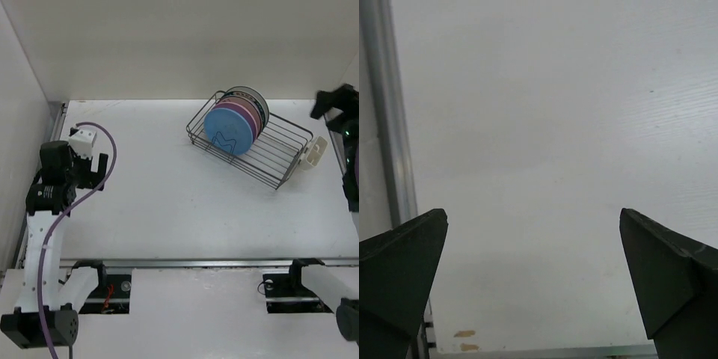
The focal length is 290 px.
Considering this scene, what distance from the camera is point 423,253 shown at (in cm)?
12.2

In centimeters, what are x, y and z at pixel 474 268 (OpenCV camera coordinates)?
(-8.5, 11.9, 38.7)

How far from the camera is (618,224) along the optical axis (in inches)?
13.74

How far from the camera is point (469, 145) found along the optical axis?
39.2cm

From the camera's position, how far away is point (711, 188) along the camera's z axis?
12.90 inches

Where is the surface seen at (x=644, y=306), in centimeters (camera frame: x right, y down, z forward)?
(4.2, 5.0, 11.4)

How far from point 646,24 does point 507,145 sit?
0.727ft

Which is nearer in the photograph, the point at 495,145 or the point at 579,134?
the point at 579,134

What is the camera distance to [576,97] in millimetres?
362

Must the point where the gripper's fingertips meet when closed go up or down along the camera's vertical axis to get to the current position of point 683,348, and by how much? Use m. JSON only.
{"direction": "down", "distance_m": 0.031}

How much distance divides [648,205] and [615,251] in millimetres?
67

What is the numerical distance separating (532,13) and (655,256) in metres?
0.369

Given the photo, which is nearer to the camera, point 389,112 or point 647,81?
point 647,81

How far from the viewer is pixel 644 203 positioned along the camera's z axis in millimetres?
343

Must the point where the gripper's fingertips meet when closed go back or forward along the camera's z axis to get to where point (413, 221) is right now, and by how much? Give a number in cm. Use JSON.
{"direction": "back", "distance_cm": 2.7}

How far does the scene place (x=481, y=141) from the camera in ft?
1.275

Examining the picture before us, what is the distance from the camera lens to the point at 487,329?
380 mm

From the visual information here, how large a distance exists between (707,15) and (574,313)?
0.384 meters

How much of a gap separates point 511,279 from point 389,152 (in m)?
0.258

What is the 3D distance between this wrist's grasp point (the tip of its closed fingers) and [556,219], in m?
0.220

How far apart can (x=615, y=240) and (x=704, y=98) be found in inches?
7.62

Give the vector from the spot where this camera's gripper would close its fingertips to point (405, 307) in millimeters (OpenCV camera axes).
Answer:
(-45, 29, -43)

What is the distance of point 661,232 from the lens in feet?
0.346

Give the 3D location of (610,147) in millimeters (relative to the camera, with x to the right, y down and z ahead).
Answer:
(87, -38, 352)
